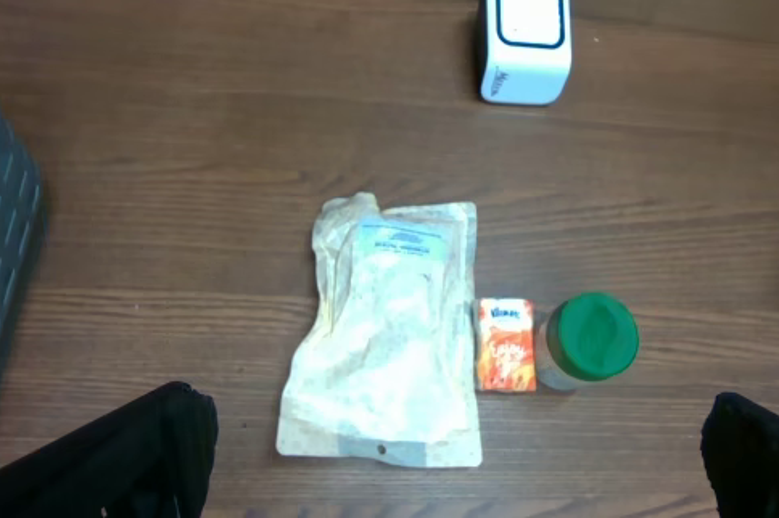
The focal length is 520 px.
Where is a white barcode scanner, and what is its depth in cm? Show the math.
Location: (525, 2)
Endpoints: (478, 32), (570, 32)
Size in the image = 570 - 478 = 92 px
Actual size ≈ 9.3 cm
Depth = focal length · actual size / size in the image = 520 · 9.3 / 92 = 52.6 cm
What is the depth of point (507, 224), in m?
0.514
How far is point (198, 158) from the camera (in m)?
0.478
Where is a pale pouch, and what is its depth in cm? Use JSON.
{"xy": [379, 402], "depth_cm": 40.3}
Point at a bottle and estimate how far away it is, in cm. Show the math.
Location: (586, 340)
Endpoints: (536, 354), (635, 325)
Size in the image = √((635 - 536)² + (354 - 325)²) = 103 px
Actual size ≈ 8.0 cm
Depth = focal length · actual size / size in the image = 520 · 8.0 / 103 = 40.4 cm
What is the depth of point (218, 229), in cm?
45.6
